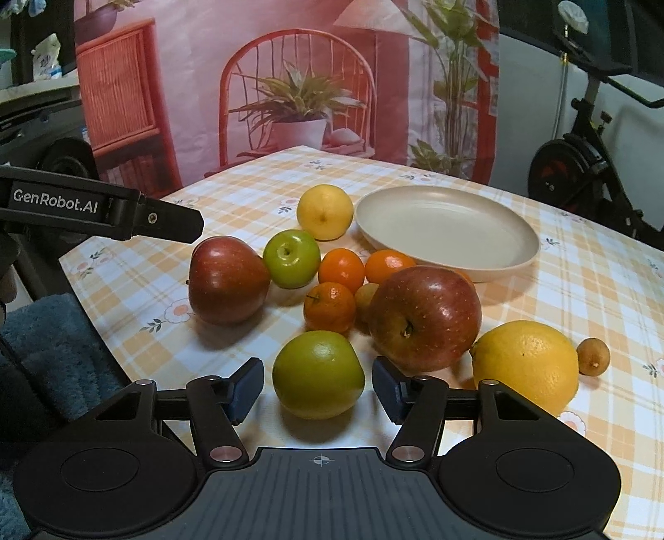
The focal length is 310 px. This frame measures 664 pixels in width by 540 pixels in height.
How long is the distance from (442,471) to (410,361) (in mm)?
116

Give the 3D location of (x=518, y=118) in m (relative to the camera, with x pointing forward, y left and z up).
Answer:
(1.115, -0.993, 0.850)

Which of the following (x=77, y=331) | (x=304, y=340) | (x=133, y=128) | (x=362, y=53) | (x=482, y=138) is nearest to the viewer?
(x=304, y=340)

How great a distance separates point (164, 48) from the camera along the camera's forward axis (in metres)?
0.470

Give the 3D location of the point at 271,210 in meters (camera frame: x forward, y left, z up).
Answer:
(0.384, 0.059, 0.102)

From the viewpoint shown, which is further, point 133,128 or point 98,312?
point 133,128

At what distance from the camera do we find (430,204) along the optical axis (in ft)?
1.169

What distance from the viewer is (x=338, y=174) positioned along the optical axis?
492mm

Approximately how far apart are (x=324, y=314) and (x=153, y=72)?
702 millimetres

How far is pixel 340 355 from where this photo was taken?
0.414 ft

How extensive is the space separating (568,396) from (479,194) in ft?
1.285

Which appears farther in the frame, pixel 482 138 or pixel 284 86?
pixel 482 138

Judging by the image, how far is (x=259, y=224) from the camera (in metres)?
0.354

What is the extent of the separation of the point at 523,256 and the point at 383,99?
26.68 inches

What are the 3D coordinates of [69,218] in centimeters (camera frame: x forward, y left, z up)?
(8.7, 9.4, 2.7)

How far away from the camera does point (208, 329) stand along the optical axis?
8.60 inches

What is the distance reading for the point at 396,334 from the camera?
0.538 feet

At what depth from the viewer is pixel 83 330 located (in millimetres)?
229

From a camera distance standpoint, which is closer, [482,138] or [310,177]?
[310,177]

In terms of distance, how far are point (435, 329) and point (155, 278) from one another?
0.256 m

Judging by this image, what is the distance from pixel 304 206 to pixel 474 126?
89.5 cm

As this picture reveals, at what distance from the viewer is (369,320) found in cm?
18.3

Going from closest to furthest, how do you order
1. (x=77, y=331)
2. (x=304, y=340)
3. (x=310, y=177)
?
(x=304, y=340) < (x=77, y=331) < (x=310, y=177)
